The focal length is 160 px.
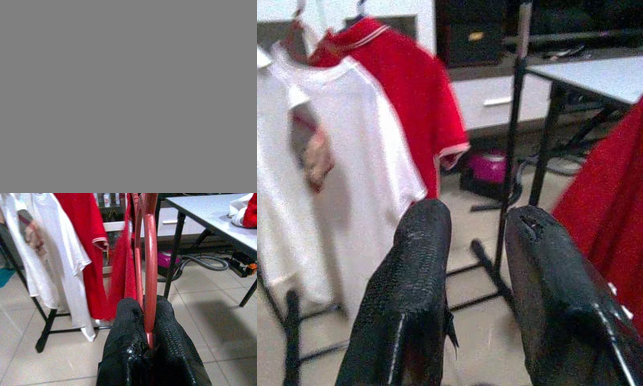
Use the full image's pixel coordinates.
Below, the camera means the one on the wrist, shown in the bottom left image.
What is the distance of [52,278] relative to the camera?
2.504 feet

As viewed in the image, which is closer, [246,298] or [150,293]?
[150,293]

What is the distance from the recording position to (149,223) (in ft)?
0.20

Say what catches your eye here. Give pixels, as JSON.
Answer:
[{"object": "red hanger", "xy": [151, 269]}]

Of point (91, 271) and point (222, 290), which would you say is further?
point (222, 290)

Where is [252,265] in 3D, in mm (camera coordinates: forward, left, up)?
(1298, -996, 177)

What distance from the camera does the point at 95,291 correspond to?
73.5cm

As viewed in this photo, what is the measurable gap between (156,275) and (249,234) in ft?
1.32

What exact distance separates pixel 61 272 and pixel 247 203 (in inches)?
26.63

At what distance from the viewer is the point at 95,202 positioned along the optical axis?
49.7 centimetres

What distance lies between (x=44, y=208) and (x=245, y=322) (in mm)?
1167

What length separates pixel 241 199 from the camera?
41.0 cm

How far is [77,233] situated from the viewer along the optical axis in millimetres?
560

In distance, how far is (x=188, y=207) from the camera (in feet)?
1.82

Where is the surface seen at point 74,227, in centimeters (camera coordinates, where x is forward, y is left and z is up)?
(55.1, 18.8, 20.7)

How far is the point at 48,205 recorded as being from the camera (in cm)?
51.7

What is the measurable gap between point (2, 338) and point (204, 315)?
4.003ft
